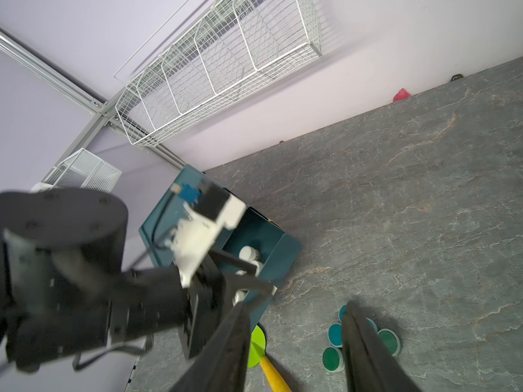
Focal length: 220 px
(1) How far should the hand move laterally to line up with the green lid seen at column 331, row 355 in m?
Solution: right 0.064
(2) what's the forward distance to the green lid seen at column 331, row 355 from the fingertips along the approach axis
Give it in m. Number only.
Solution: 0.157
